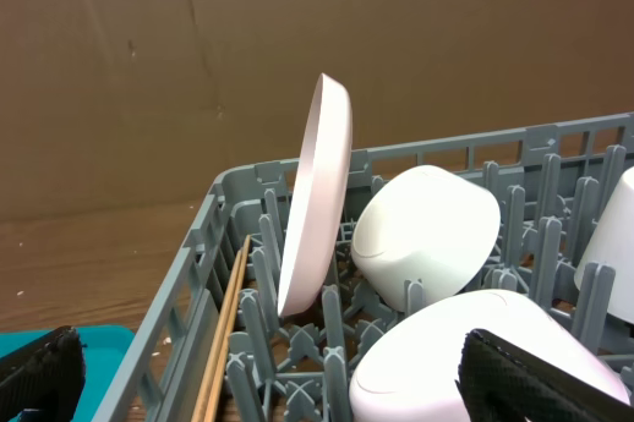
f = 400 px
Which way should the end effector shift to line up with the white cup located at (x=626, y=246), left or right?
Right.

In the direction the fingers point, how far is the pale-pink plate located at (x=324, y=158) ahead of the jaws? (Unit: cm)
14.1 centimetres.

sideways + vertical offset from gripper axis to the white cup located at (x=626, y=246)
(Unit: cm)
21.4 centimetres right, 5.1 centimetres down.

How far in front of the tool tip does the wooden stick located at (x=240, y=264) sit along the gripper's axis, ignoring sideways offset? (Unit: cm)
28.2 centimetres.

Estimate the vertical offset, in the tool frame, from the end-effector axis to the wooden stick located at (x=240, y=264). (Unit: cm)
16.1 centimetres down.

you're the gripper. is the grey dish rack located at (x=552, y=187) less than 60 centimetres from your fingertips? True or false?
True.

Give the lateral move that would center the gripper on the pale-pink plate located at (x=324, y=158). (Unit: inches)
1.2 inches right.

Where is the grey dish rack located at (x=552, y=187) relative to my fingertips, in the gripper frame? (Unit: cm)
26.3 centimetres right, 6.9 centimetres down, 27.3 centimetres forward.

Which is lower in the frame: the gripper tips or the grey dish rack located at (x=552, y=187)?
The gripper tips.

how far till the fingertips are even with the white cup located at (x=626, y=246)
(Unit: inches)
5.3 inches.

